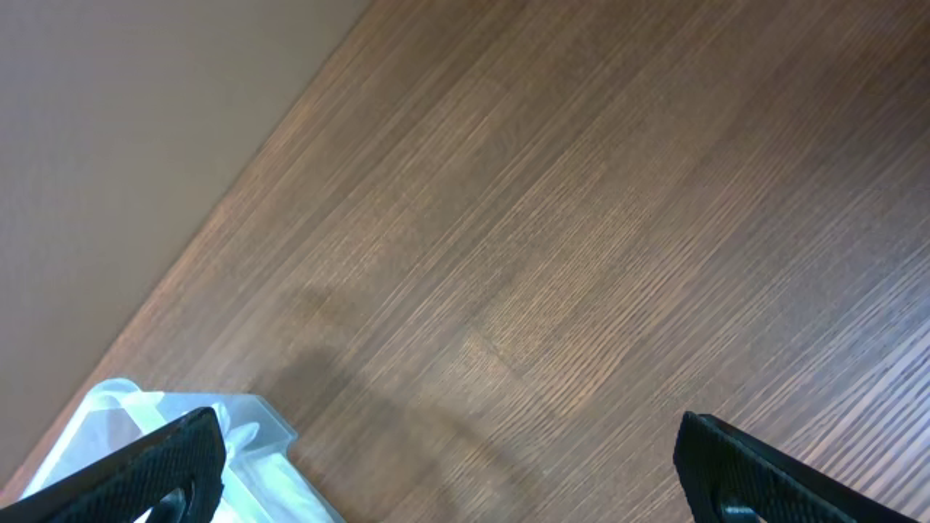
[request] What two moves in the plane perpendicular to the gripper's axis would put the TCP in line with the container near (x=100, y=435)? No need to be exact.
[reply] To line the gripper up with the container near (x=100, y=435) in its own frame, it should move 0.25 m to the left and 0.18 m down.
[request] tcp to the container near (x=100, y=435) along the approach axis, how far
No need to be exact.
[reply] 0.17 m from the fingertips.
